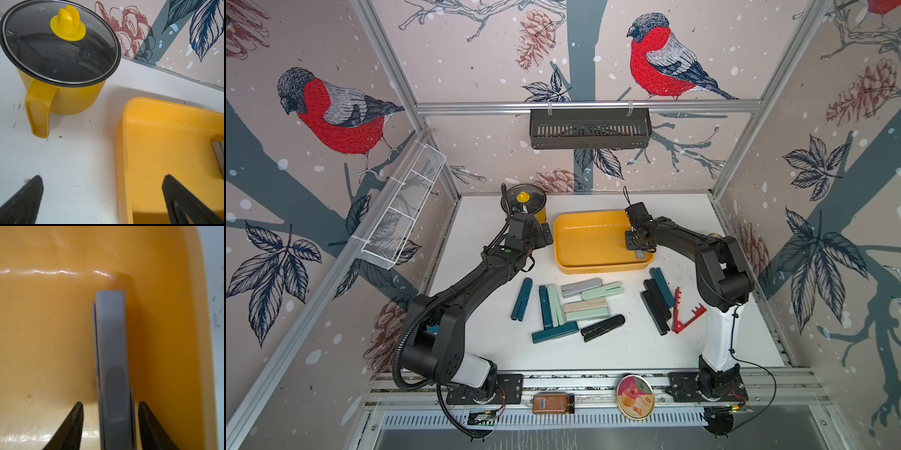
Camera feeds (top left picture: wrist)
**Question:** Do you need to move left to be aligned with the storage box at pixel (166, 135)?
**Answer:** No.

**Question:** What depth would a depth sensor at the camera report for the storage box at pixel (166, 135)? Report lengths in metres. Number only.
**Answer:** 0.313

